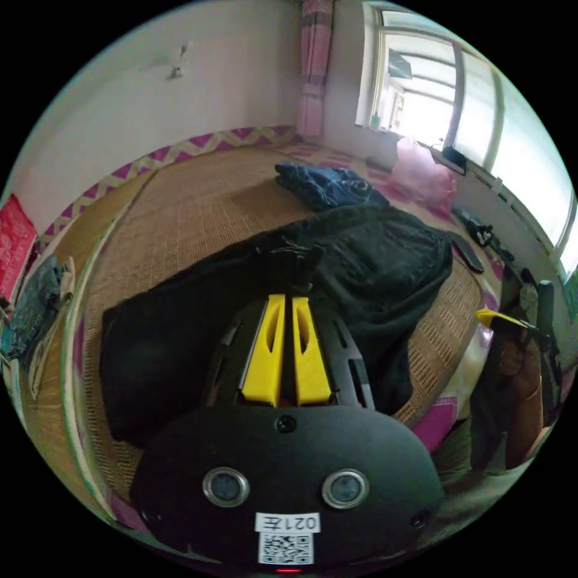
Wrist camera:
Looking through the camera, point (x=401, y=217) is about 37.8 cm away.
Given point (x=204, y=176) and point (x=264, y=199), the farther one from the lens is point (x=204, y=176).
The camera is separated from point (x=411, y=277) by 25.3 cm.
